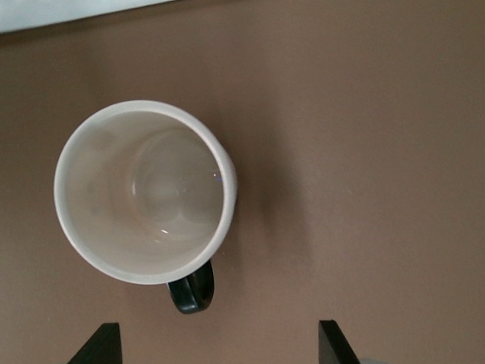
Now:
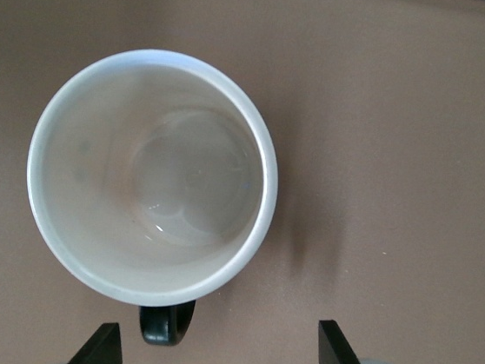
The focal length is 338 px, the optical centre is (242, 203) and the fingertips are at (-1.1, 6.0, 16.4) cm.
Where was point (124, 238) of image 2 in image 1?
[141, 244]
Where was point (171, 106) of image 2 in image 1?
[144, 136]
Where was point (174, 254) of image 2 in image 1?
[181, 246]
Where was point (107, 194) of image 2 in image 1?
[119, 217]
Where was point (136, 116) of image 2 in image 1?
[120, 153]
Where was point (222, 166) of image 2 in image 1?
[200, 170]
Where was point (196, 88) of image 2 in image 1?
[155, 118]
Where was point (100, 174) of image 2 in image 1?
[109, 205]
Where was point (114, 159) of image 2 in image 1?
[115, 190]
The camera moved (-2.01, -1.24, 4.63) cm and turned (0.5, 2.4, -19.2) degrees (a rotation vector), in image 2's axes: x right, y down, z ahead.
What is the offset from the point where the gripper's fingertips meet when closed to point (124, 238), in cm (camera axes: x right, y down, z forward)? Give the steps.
Match in image 1: (141, 244)
Lens distortion: small
Corrected for the turn = (141, 244) rotated by (-0.5, -2.4, 19.2) degrees = (117, 209)
Shift in y = 209 - 238 = -29 px
Pixels from centre = 209 - 203 = 6 px
Depth = (focal length × move down - pixels from centre × move ahead) / shift = (338 × (-1.24) - 6 × 4.63) / (-29) = (-419.12 - 27.78) / (-29) = -446.9 / (-29) = 15.4 cm
Right of the camera = (x - centre x) × depth / focal length = (124 - 242) × 15.4 / 338 = -5.4 cm
Down from the camera = (y - centre y) × depth / focal length = (238 - 203) × 15.4 / 338 = 1.6 cm
From the fingertips = (right, down, depth) - fingertips = (-5.4, 1.6, 15.4) - (-1.1, 6.0, 16.4) = (-4.3, -4.4, -1.0) cm
Would the fingertips close on that exact spot? no
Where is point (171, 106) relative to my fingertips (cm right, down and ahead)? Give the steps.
Match in image 1: (144, 136)
Lens distortion: small
Corrected for the turn = (144, 136) rotated by (-0.5, -2.4, 19.2) degrees = (156, 107)
Shift in x = 156 - 171 = -15 px
Pixels from centre = 156 - 242 = -86 px
Depth = (focal length × move right - pixels from centre × move ahead) / shift = (338 × (-2.01) - (-86) × 4.63) / (-15) = (-679.38 - (-398.18)) / (-15) = -281.2 / (-15) = 18.7 cm
Right of the camera = (x - centre x) × depth / focal length = (171 - 242) × 18.7 / 338 = -3.9 cm
Down from the camera = (y - centre y) × depth / focal length = (106 - 203) × 18.7 / 338 = -5.4 cm
From the fingertips = (right, down, depth) - fingertips = (-3.9, -5.4, 18.7) - (-1.1, 6.0, 16.4) = (-2.8, -11.4, 2.3) cm
Would the fingertips close on that exact spot? no
